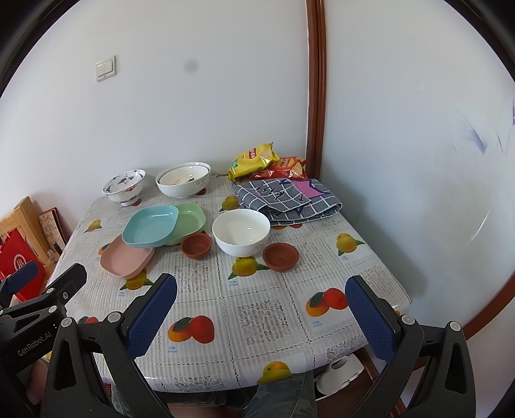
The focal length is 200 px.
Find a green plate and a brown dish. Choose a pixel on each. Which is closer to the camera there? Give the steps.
Green plate: pixel (192, 218), depth: about 52.7 cm
Brown dish: pixel (279, 256), depth: about 40.6 cm
Depths: 40.6 < 52.7
Closer to the camera: brown dish
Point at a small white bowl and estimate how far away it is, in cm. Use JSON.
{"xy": [127, 180], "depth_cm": 64.2}
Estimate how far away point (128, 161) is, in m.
0.639
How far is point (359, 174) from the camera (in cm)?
59.3
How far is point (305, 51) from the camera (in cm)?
56.8
